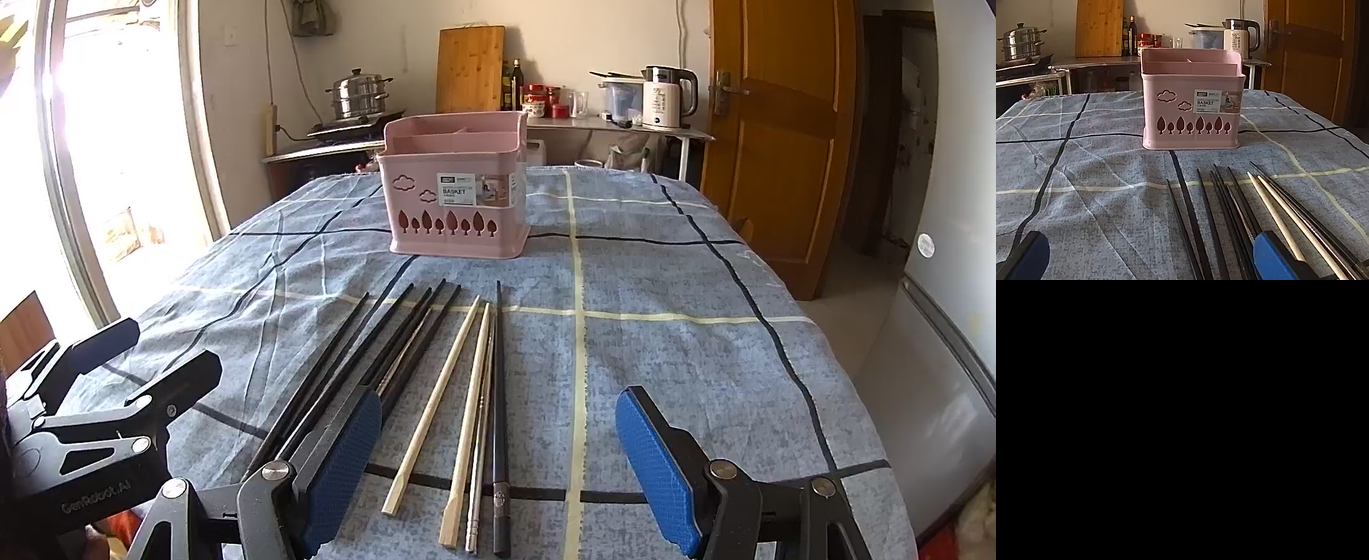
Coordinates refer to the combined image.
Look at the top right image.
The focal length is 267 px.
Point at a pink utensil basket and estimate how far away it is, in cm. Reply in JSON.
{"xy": [1192, 105], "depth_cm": 36.6}
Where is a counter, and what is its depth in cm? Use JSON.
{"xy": [1091, 64], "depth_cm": 130.0}
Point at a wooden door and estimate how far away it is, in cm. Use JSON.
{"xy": [1303, 8], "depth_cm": 127.3}
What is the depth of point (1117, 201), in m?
0.273
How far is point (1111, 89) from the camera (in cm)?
167.2
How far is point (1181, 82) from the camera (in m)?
0.350
